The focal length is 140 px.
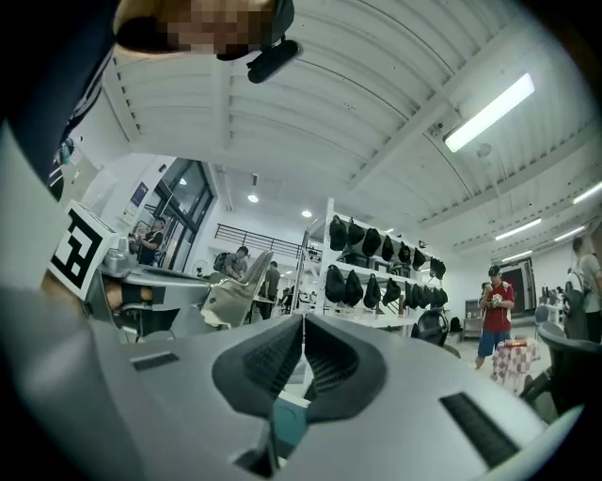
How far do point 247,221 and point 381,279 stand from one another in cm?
674.4

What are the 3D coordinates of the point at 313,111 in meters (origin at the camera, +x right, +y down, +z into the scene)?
(0.116, -1.451, 1.244)

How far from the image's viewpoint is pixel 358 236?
1133mm

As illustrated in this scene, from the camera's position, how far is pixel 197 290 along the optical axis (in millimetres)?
136

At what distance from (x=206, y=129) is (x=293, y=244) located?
19.777ft

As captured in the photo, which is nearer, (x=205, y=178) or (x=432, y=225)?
(x=432, y=225)

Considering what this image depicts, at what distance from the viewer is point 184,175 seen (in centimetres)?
361.3

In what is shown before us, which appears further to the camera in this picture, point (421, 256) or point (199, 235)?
point (199, 235)

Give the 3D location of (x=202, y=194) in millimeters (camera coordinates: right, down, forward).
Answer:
(-4275, -2014, 5160)

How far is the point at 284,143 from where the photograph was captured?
5.526ft

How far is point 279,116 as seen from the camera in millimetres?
1344

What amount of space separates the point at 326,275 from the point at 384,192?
6.720 ft

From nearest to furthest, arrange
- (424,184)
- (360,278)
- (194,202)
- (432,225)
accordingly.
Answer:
(360,278) < (424,184) < (432,225) < (194,202)

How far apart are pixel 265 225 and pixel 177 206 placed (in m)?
4.014

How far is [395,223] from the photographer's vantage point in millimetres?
2638

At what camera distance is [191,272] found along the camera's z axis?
4829 millimetres

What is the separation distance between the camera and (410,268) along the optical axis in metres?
1.564

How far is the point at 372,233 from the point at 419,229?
2.559 meters

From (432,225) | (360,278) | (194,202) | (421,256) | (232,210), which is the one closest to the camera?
(360,278)

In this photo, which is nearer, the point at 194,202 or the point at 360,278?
the point at 360,278

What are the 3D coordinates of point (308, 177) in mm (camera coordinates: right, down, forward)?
(73, -986, 2039)

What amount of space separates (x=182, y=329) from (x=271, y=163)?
2.873 meters

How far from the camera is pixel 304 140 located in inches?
63.51
